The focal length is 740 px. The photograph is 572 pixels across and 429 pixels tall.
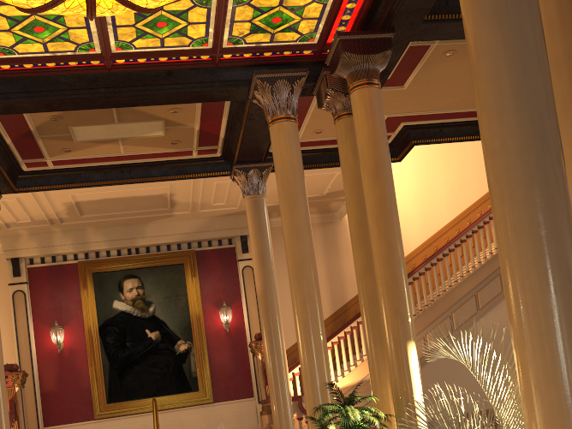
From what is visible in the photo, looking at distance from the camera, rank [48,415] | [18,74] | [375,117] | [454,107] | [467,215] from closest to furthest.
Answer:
1. [375,117]
2. [18,74]
3. [454,107]
4. [48,415]
5. [467,215]

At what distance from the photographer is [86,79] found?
30.5ft

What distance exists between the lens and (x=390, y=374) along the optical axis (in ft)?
26.1

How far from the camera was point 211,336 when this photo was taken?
16483 millimetres

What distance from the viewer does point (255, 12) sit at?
8544mm

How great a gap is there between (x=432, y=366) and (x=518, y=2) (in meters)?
10.7

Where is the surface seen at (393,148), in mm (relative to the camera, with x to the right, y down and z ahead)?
(1870, -1124, 13331)

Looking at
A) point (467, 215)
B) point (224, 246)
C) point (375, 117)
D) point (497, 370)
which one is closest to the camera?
point (497, 370)

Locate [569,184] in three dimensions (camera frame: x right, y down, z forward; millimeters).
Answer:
(1643, -172, 4333)

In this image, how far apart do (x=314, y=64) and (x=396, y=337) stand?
3.75m

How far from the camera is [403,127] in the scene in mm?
12550

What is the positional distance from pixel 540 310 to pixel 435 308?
35.1 ft

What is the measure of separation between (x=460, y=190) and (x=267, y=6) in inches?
440

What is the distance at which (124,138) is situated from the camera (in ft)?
37.6

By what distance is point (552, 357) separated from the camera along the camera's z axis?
3.10 m

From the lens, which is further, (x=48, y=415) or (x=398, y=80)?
(x=48, y=415)

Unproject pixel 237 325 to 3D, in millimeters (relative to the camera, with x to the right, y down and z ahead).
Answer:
(-1056, 2493, 16625)

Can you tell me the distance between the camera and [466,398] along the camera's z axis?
13330 mm

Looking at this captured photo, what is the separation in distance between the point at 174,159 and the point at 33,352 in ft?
19.8

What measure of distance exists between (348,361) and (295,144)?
8.14 metres

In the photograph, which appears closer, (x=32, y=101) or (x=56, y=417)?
(x=32, y=101)

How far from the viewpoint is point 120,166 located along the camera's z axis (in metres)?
12.5
